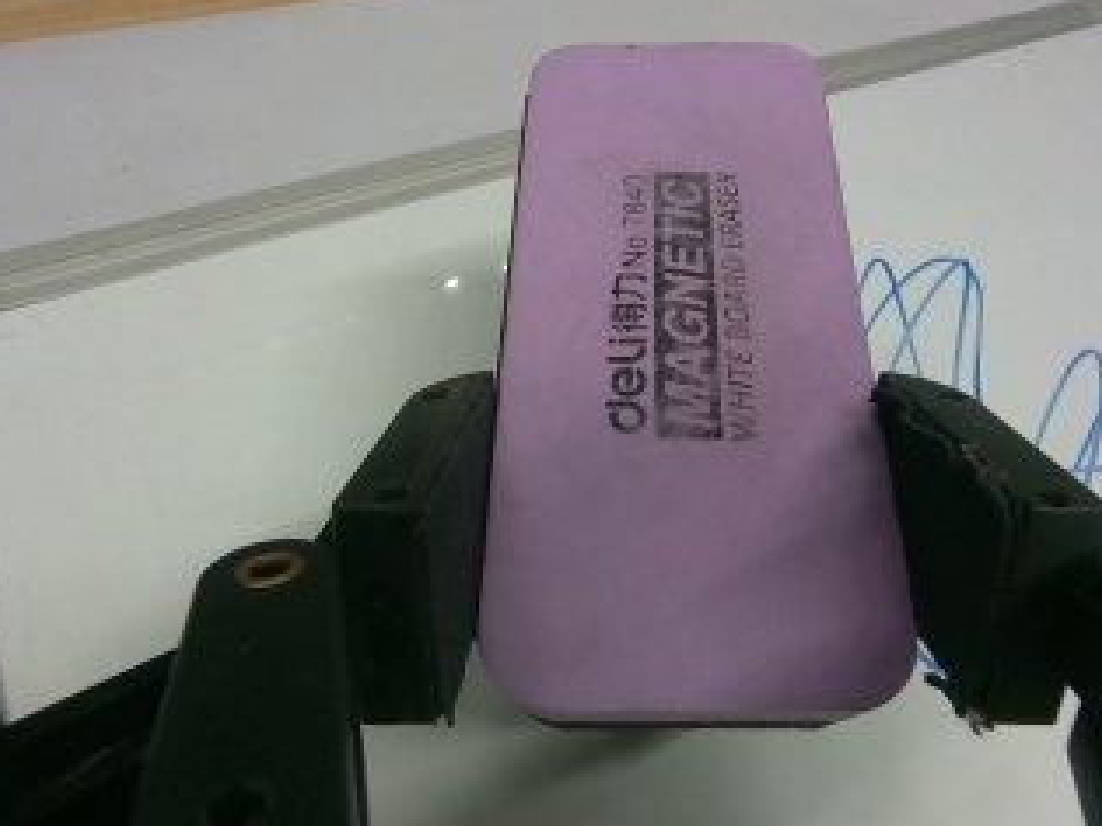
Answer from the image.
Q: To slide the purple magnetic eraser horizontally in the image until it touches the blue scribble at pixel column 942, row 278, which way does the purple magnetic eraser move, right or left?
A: Right.
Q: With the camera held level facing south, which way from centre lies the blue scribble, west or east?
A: West.
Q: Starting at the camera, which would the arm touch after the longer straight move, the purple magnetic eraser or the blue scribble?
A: The blue scribble.
